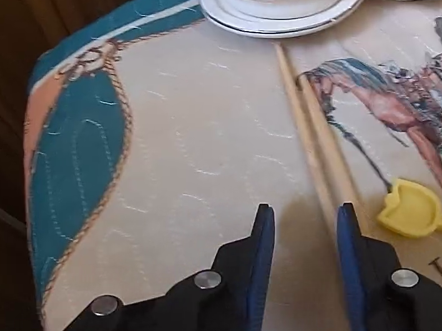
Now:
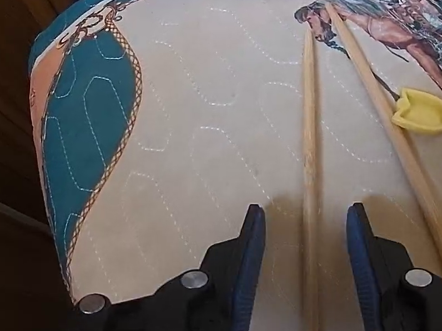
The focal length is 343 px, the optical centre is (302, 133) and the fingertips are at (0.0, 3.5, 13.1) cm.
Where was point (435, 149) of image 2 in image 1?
[420, 248]
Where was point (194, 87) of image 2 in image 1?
[182, 149]
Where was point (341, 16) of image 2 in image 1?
[343, 88]
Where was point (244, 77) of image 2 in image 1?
[234, 146]
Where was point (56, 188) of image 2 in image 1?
[39, 227]
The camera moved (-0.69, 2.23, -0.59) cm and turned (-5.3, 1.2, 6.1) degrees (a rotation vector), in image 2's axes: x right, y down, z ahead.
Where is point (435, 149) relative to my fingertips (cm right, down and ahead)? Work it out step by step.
In image 1: (420, 248)
Lens distortion: too large to triangulate
Estimated depth: about 14.0 cm
Right of the camera: about 5.7 cm
Down from the camera: about 0.7 cm
From the fingertips = (right, down, depth) - fingertips = (5.7, 0.7, 14.0) - (0.0, 3.5, 13.1) = (5.7, -2.8, 0.9) cm
Between the fingers? no
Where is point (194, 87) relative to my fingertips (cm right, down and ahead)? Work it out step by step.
In image 1: (182, 149)
Lens distortion: too large to triangulate
Estimated depth: about 16.2 cm
Right of the camera: about -5.3 cm
Down from the camera: about -2.3 cm
From the fingertips = (right, down, depth) - fingertips = (-5.3, -2.3, 16.2) - (0.0, 3.5, 13.1) = (-5.3, -5.8, 3.1) cm
Between the fingers? no
